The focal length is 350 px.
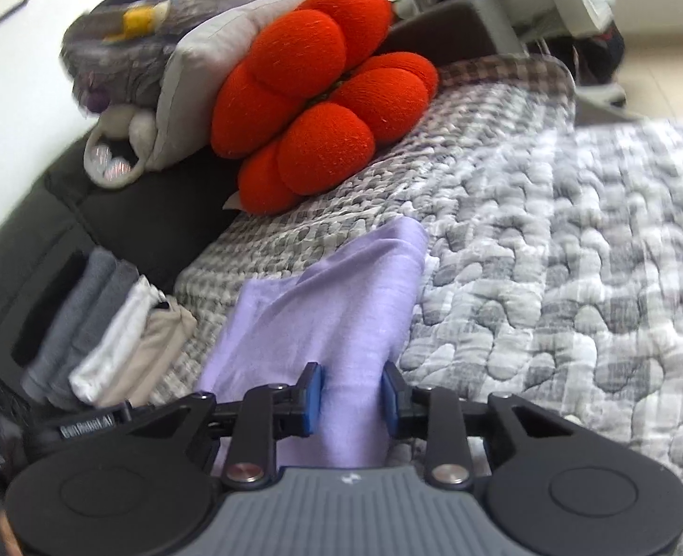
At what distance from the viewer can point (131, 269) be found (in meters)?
0.393

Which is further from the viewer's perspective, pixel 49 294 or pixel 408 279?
pixel 49 294

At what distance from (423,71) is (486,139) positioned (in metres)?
0.176

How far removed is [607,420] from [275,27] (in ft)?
1.633

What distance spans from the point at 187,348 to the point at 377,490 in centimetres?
40.5

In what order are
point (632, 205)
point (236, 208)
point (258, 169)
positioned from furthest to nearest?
1. point (236, 208)
2. point (258, 169)
3. point (632, 205)

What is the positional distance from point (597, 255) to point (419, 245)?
10.1 cm

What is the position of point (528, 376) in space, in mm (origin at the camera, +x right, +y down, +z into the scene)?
(75, 40, 124)

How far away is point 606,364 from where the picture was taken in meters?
0.104

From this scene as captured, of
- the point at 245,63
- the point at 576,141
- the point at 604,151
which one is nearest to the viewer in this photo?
the point at 604,151

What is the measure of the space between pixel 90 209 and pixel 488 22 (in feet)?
2.678

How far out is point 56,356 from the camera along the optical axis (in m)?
0.320

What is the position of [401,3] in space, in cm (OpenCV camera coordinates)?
(16.7, -78.9, 76.9)

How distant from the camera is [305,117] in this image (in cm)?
43.5

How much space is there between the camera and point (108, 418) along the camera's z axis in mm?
157

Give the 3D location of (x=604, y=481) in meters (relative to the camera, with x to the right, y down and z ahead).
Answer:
(0.049, 0.038, 0.043)

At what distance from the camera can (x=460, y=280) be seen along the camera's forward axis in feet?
0.591

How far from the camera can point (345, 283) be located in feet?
0.660

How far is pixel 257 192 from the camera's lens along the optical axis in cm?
49.1

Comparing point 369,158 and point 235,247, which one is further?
point 235,247

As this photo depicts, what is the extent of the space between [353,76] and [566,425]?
1.779ft

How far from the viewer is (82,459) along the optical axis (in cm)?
5.1
